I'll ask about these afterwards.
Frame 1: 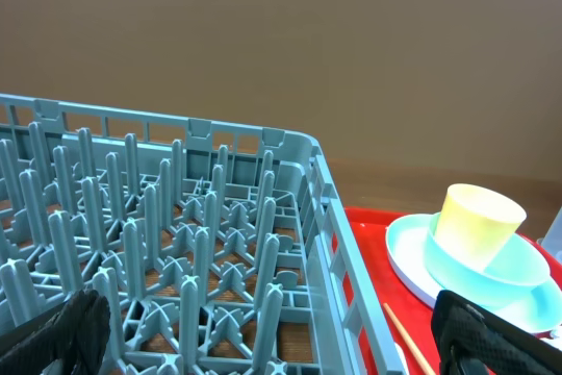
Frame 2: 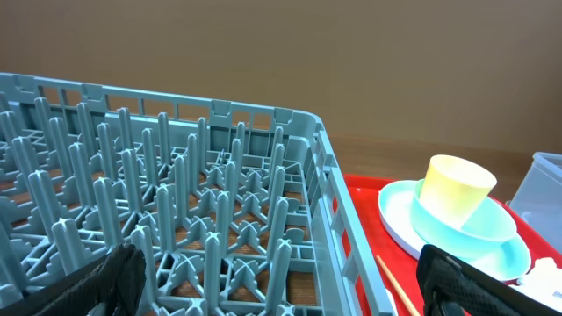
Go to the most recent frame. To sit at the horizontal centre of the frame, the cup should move left.
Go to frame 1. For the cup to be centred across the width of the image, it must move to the left.
